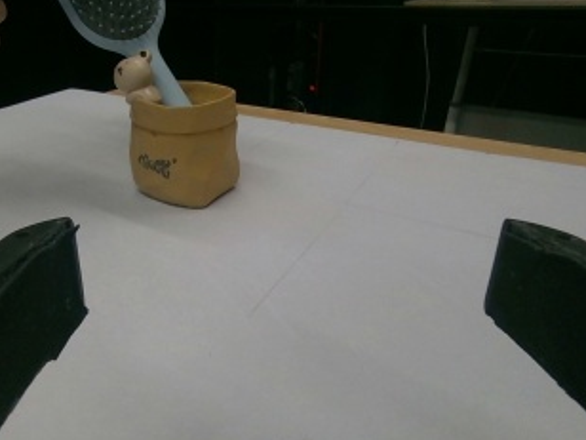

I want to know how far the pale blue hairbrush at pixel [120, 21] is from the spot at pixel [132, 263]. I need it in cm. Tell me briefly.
Looks like 17.1 cm.

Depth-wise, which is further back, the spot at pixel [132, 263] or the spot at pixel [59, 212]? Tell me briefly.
The spot at pixel [59, 212] sits farther back.

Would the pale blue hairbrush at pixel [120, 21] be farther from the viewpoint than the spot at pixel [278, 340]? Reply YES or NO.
YES

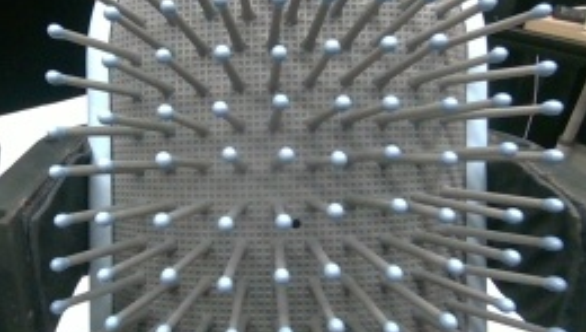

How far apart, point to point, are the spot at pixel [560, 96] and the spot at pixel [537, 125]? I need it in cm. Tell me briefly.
Around 10.5 cm, point to point.

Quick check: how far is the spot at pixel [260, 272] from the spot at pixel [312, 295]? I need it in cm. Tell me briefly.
0.9 cm or so.

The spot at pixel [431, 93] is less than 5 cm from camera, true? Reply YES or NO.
NO

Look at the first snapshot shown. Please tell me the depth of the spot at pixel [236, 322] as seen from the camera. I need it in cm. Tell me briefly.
Around 20.4 cm.

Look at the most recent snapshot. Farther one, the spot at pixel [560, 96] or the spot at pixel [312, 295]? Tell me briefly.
The spot at pixel [560, 96] is the more distant one.

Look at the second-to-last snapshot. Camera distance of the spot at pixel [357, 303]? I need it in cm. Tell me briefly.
Approximately 21.9 cm.

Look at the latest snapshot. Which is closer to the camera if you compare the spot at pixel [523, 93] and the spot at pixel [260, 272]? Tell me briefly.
The spot at pixel [260, 272] is the nearer one.

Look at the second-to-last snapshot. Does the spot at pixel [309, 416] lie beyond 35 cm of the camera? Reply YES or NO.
NO

